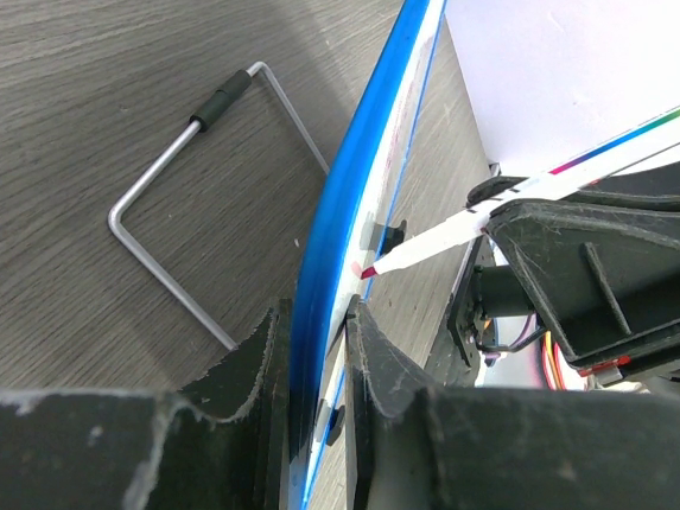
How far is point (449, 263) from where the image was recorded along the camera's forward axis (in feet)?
1.745

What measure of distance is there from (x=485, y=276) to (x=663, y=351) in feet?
1.241

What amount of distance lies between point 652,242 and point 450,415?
0.523 ft

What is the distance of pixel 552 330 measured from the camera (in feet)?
0.604

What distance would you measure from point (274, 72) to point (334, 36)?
0.335 feet

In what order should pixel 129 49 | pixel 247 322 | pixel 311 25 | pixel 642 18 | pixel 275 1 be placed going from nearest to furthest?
pixel 129 49 < pixel 247 322 < pixel 275 1 < pixel 311 25 < pixel 642 18

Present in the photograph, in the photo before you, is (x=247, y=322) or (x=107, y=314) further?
(x=247, y=322)

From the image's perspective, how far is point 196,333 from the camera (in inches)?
8.56

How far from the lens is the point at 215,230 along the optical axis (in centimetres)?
23.7

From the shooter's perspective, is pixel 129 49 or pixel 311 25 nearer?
pixel 129 49

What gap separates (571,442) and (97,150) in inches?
7.93

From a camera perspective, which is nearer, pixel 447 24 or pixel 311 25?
pixel 311 25

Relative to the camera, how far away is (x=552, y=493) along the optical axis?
0.031 metres

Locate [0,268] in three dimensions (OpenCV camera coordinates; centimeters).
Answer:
(-11.5, 0.5, 15.2)

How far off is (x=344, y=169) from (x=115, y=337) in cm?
13.0

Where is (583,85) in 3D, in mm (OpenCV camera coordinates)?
(347, -242, 670)

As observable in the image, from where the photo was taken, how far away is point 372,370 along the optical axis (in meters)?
0.089

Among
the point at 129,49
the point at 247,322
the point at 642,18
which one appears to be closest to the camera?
the point at 129,49

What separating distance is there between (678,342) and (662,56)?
60.1 centimetres

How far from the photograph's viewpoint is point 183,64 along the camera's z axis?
0.764 ft

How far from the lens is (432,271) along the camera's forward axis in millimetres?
487

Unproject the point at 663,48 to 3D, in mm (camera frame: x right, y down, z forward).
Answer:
(421, -270, 612)

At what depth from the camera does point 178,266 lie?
0.214 metres
